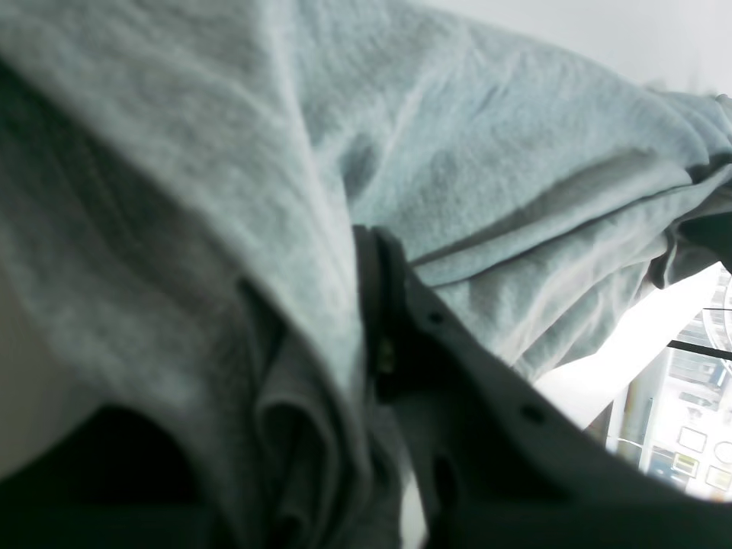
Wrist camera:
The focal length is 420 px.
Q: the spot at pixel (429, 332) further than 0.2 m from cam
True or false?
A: false
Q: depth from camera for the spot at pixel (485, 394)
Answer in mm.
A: 67 mm
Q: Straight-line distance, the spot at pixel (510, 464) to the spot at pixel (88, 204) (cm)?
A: 8 cm
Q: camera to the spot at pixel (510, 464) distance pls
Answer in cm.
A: 6 cm
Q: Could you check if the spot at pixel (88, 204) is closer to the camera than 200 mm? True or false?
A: true
